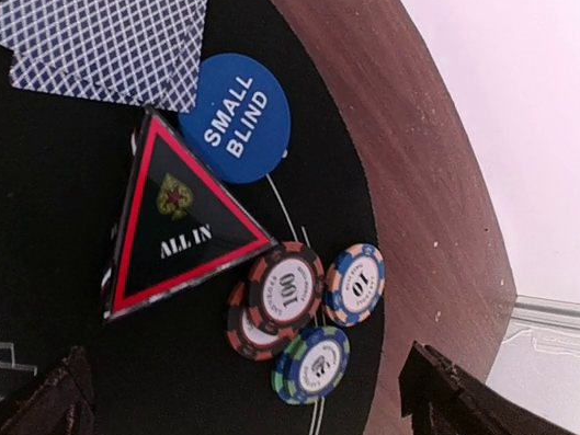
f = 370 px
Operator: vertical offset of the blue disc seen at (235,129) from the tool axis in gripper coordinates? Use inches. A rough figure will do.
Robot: Up: 2 inches
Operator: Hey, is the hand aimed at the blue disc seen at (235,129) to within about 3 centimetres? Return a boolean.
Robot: False
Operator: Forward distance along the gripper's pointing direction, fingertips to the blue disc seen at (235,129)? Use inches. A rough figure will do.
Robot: 3 inches
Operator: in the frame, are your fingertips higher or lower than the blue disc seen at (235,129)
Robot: Lower
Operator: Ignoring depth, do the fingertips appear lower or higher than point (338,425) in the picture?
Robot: Higher
